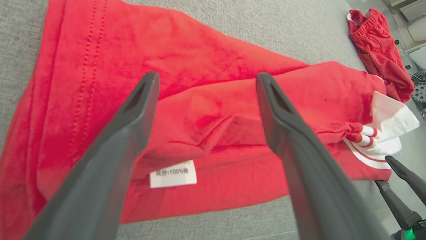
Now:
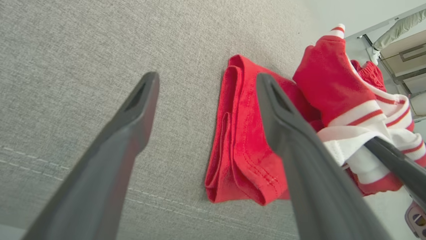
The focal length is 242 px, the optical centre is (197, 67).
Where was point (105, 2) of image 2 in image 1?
[9, 39]
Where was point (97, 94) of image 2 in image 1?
hidden
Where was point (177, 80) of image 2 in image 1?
hidden
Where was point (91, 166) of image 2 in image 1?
on the gripper
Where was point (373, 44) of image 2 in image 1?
out of view
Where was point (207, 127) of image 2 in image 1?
hidden
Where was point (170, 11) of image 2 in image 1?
hidden
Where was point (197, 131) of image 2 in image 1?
hidden
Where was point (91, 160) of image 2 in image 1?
on the gripper
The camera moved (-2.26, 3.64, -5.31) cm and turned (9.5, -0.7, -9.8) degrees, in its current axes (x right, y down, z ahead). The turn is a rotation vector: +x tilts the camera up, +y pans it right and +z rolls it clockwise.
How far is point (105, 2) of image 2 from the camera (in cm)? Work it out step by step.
Match in image 1: (9, 39)
Lens distortion: too large to triangulate
Depth by eye: about 17.0 cm
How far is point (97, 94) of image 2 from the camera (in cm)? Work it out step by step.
Match in image 1: hidden, so can't triangulate
Depth by eye: about 15.7 cm
